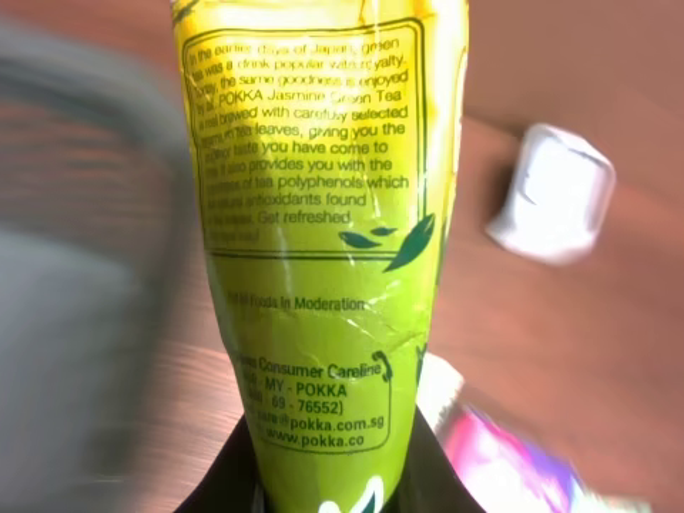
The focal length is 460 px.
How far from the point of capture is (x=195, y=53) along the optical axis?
62 mm

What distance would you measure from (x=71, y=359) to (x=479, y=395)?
0.414m

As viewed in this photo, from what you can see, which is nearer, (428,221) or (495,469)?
(428,221)

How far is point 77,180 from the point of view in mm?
455

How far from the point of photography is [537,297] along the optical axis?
0.578 m

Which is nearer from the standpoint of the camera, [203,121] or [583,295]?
[203,121]

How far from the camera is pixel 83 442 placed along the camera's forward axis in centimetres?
37.8

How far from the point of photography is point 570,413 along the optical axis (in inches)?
21.60

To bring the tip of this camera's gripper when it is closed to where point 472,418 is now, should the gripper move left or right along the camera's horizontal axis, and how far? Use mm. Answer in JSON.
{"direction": "right", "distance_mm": 133}

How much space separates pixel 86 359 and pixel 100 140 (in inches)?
9.04

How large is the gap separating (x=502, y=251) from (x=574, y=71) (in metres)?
0.218

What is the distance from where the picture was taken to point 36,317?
0.386 metres

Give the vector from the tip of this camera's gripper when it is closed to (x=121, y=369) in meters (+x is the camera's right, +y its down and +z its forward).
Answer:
(-0.193, 0.068, 0.312)

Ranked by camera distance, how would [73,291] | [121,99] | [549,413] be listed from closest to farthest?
[73,291] < [121,99] < [549,413]

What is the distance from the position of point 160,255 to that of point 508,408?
0.413 metres

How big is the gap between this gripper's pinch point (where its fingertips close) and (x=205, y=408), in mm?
379

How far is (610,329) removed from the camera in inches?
23.50

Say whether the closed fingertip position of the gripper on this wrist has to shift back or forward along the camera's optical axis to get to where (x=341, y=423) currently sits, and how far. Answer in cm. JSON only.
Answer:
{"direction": "back", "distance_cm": 3.7}

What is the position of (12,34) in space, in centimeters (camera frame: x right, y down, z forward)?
(-35.1, -23.6, 47.0)

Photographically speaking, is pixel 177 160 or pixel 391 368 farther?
pixel 177 160

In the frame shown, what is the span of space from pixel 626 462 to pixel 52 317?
2.087ft

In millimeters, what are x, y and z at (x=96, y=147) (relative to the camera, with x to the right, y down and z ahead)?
(-257, -114, 469)

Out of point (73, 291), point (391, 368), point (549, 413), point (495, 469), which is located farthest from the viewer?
point (549, 413)

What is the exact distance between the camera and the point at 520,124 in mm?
625

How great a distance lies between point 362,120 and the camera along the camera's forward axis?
0.194 feet

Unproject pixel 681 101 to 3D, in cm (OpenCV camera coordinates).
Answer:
(38.3, -17.4, 53.7)

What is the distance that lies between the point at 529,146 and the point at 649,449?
0.390m
